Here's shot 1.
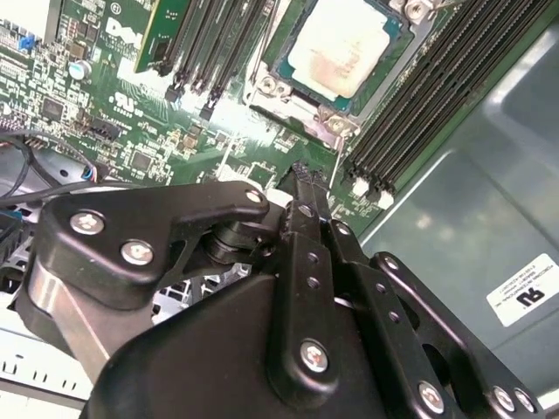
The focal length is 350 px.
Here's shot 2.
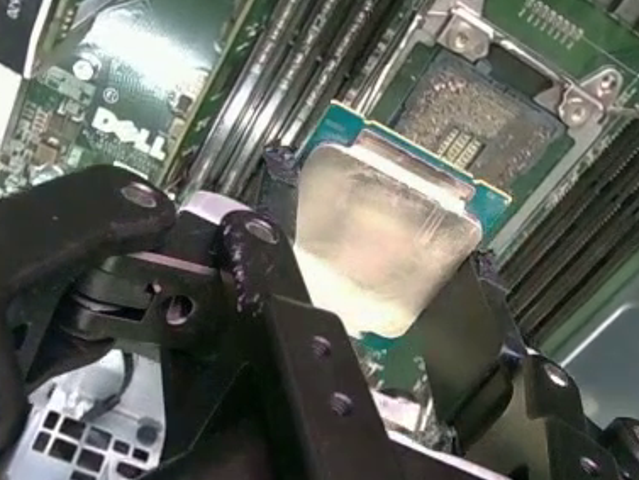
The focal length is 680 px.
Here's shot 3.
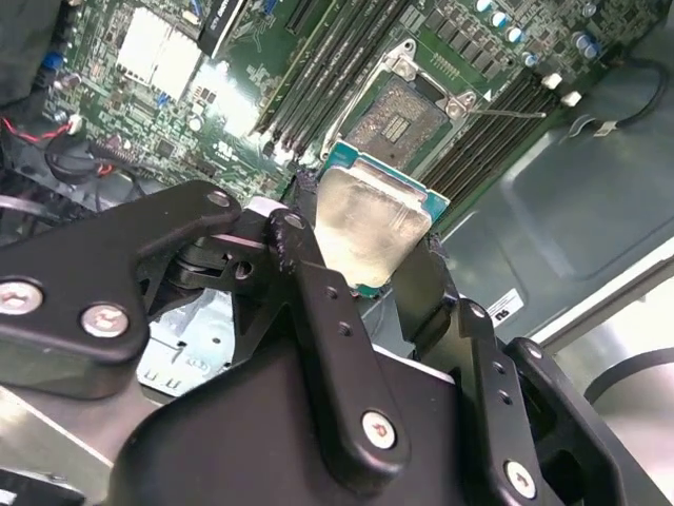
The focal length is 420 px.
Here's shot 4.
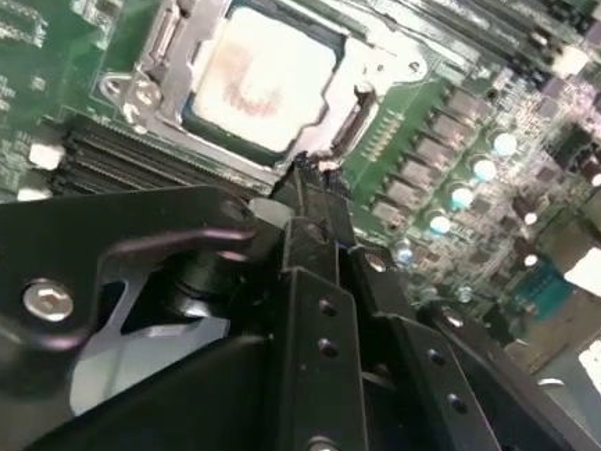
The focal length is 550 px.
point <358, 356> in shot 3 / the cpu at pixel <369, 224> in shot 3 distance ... 7.8 cm
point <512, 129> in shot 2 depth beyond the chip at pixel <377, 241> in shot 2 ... 7.8 cm
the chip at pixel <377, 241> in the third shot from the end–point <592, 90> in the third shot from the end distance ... 11.6 cm
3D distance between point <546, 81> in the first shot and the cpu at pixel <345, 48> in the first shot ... 10.3 cm
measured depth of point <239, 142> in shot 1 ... 22.0 cm
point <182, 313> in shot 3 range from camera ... 33.4 cm
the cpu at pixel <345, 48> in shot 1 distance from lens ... 18.0 cm
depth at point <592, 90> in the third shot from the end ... 22.0 cm
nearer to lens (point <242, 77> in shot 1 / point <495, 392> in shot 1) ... point <495, 392> in shot 1
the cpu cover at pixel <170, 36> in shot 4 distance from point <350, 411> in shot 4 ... 15.1 cm
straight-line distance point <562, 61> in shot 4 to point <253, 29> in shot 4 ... 10.2 cm
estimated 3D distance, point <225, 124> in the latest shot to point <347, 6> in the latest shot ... 5.8 cm
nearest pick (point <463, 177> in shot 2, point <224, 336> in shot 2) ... point <224, 336> in shot 2
